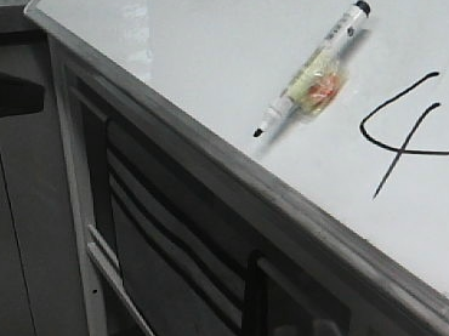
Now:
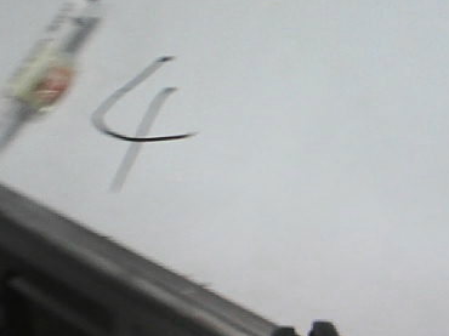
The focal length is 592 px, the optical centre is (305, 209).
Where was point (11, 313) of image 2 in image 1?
[251, 289]
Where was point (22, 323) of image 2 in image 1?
[259, 300]
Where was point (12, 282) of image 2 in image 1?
[259, 262]
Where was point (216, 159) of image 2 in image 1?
out of view
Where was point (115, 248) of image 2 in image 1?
[373, 253]
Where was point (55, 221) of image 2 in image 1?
[317, 219]
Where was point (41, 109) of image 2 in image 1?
[313, 111]
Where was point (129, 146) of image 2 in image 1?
[392, 156]
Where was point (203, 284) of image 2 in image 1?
out of view
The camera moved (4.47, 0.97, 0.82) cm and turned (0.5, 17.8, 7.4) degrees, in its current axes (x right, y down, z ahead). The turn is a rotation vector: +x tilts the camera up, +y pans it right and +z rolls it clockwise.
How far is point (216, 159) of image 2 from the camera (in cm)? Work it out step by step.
Match in image 1: out of view, so can't triangulate
Estimated depth ≈ 35.8 cm
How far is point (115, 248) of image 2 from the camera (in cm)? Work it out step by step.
Match in image 1: (373, 253)
Lens distortion: small
With the camera's turn undone = (373, 253) rotated by (-0.5, -17.8, -7.4) degrees = (193, 262)
Disparity in x = 193 - 115 = 78 px
Pixels from centre = 193 - 305 = -112 px
Depth = (focal length * move right - pixels from centre * move ahead) / disparity = (592 * 4.47 - (-112) * 0.82) / 78 = (2646.24 - (-91.84)) / 78 = 2738.08 / 78 = 35.1 cm
